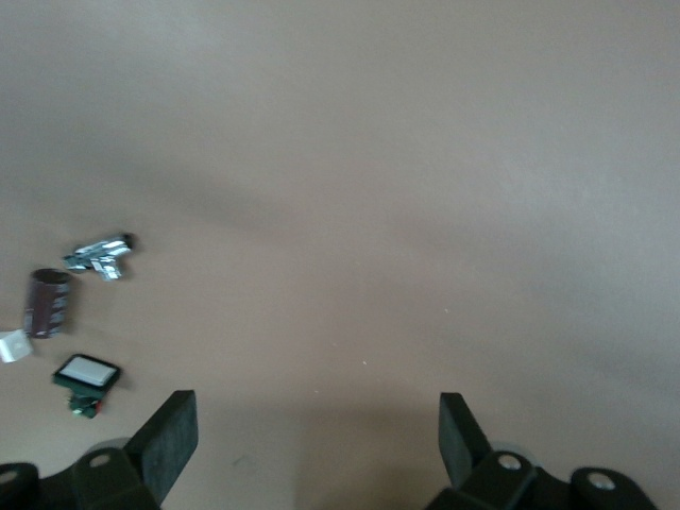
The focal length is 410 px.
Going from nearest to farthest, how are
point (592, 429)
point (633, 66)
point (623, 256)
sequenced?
point (633, 66)
point (623, 256)
point (592, 429)

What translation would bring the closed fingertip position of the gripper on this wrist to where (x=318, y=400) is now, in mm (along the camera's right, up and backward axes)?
(-16, -83, -262)

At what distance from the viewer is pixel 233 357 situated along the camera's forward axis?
1.357 ft

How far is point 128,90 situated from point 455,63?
0.272 meters

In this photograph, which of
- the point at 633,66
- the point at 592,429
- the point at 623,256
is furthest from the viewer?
the point at 592,429

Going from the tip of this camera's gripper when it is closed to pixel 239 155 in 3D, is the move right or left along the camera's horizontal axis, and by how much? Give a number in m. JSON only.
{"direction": "left", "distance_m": 0.079}

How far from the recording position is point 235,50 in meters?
0.332

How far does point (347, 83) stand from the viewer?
1.105ft

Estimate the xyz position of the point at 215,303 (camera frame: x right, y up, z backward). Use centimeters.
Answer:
(-12.4, -4.2, -39.7)

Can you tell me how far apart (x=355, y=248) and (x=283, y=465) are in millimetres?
262

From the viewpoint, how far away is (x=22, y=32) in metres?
0.331

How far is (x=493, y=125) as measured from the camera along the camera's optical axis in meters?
0.344

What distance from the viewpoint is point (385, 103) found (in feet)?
1.119

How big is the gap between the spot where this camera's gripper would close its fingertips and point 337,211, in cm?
22.9

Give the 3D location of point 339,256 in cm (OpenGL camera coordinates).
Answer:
(-0.4, 0.3, -38.0)

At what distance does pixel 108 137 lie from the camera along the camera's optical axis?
35.4cm

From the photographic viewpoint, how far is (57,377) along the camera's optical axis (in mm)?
390

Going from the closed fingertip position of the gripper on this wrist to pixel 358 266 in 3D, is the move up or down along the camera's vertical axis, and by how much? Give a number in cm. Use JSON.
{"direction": "up", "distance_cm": 5.6}

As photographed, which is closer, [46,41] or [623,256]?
[46,41]

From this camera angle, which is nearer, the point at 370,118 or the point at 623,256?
the point at 370,118

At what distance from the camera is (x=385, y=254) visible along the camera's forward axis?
379mm

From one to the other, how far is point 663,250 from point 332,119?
0.322m

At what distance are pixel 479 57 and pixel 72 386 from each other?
471 mm

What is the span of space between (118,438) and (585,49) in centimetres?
58.3

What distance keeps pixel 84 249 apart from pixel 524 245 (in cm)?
39.7

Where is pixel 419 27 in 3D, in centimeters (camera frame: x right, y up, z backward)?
(6.0, 18.4, -32.4)
